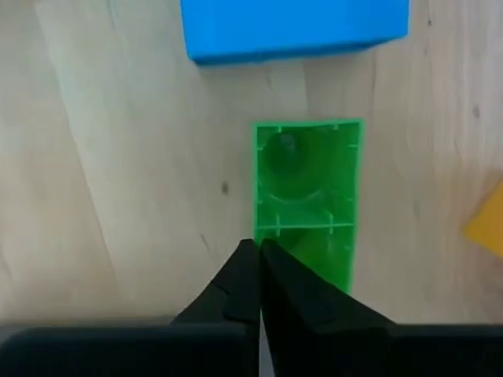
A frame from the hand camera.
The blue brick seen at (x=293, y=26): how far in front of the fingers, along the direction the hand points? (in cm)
Something like 0.7 centimetres.
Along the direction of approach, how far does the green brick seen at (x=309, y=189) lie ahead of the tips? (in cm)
1.2 centimetres more.
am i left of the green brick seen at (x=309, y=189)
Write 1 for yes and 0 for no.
1
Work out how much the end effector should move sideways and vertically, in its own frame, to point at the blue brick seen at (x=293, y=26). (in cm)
Move 1.0 centimetres right and 6.6 centimetres up.
